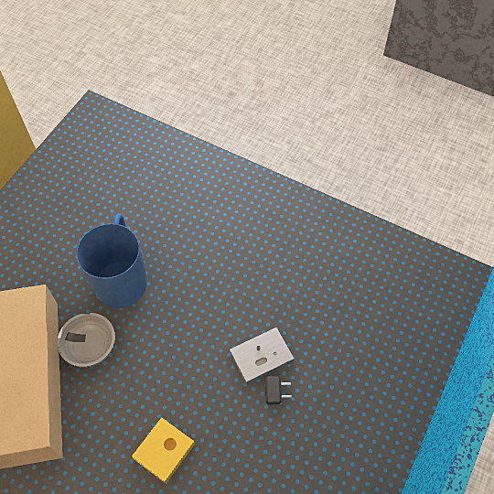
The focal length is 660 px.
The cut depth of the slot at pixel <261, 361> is 0.9 cm.
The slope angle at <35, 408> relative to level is 0 degrees.
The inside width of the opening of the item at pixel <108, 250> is 9.0 cm.
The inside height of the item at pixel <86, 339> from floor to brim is 2.0 cm.
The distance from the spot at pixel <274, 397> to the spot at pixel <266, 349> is 7.4 cm.
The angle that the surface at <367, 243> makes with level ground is 0 degrees.
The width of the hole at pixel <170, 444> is 1.8 cm.
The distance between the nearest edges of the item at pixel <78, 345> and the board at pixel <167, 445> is 12.4 cm.
